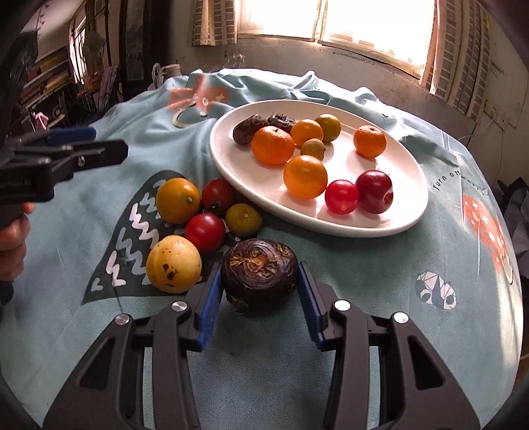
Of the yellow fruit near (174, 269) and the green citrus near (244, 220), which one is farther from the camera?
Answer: The green citrus.
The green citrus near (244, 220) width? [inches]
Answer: 1.0 inches.
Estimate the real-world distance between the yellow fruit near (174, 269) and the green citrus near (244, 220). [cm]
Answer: 6.0 centimetres.
